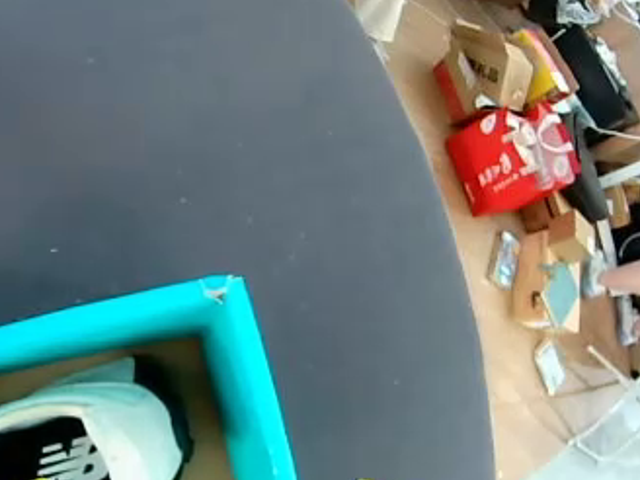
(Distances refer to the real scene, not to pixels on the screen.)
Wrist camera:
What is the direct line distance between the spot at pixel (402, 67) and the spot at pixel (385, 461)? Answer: 1465 millimetres
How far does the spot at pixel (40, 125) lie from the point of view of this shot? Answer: 264 millimetres
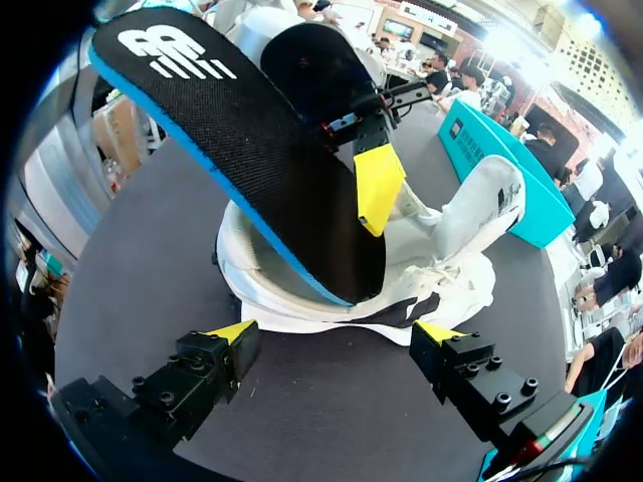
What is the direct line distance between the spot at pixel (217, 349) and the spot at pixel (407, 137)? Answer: 544 millimetres
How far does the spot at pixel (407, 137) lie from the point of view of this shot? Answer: 452 millimetres
